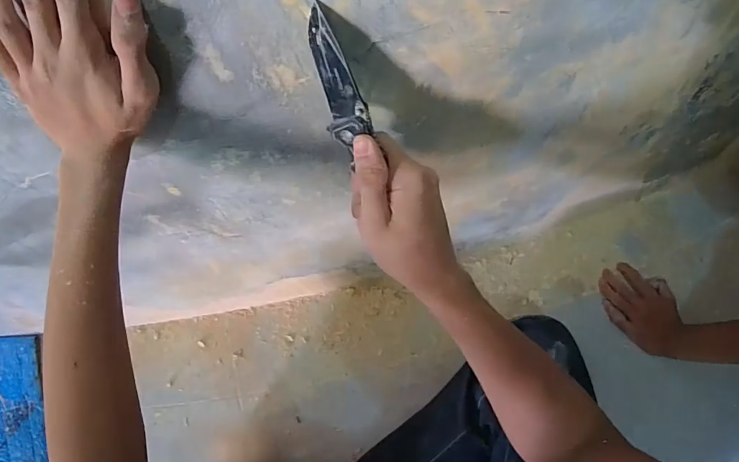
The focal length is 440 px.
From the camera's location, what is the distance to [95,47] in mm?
199

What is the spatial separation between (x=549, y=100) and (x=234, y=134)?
0.918 feet

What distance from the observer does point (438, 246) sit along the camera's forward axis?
316mm

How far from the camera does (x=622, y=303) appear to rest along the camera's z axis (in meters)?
0.639

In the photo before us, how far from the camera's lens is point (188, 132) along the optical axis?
1.024ft

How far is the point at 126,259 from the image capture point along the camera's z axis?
0.476 metres

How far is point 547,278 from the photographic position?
2.243ft

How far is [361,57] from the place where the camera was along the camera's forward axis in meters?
0.282

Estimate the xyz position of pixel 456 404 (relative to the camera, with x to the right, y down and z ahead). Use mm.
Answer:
(105, 219, 514)

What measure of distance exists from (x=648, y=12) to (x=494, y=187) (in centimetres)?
28.1

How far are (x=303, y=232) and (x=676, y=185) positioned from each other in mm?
678

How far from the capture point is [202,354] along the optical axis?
0.680 m

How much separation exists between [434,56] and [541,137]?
0.647ft

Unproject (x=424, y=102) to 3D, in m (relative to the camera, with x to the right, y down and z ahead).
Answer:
(0.044, -0.103, 0.344)

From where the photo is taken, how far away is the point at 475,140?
41.1 centimetres

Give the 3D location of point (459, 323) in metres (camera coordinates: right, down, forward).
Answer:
(0.067, 0.071, 0.325)
